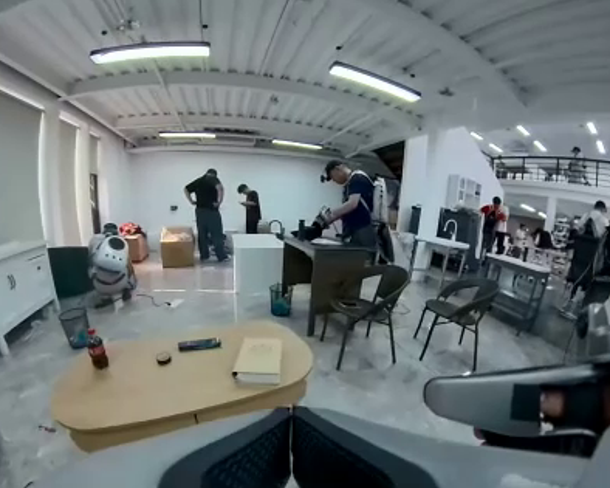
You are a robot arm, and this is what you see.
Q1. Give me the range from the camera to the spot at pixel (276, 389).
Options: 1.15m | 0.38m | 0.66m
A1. 0.66m

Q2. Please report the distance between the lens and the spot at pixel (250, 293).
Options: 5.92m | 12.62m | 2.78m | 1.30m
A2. 2.78m

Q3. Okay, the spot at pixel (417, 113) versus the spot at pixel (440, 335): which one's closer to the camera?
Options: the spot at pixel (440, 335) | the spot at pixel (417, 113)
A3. the spot at pixel (440, 335)

